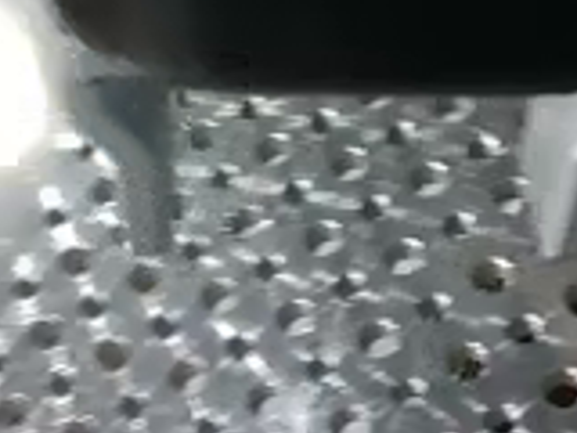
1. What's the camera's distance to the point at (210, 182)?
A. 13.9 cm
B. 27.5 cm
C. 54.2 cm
B.
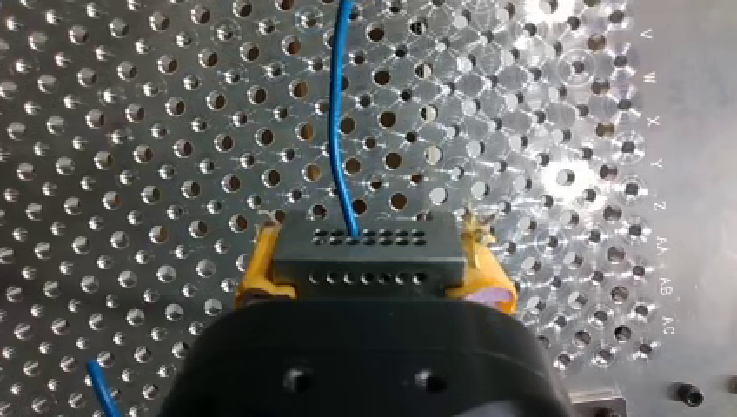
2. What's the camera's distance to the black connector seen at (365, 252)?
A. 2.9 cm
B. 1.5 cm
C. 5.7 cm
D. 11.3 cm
D.
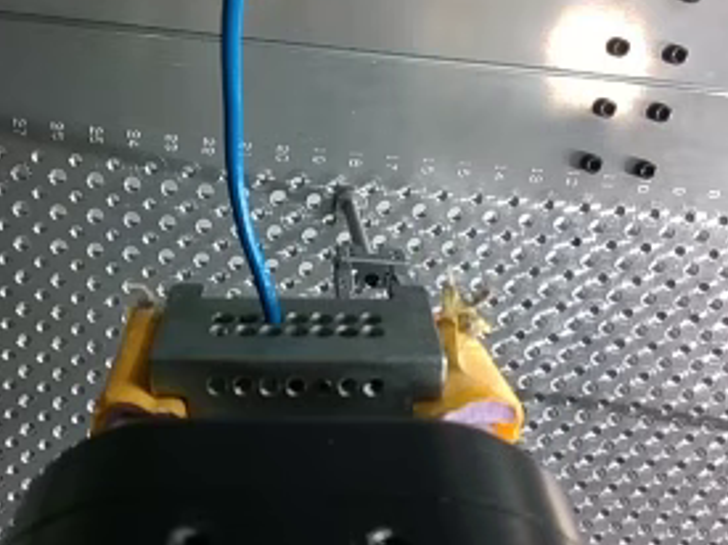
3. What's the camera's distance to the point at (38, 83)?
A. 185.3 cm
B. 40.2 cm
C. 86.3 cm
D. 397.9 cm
B.
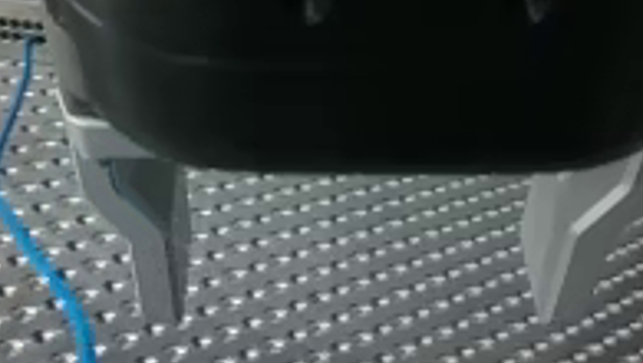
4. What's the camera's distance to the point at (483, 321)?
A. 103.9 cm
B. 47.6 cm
B.
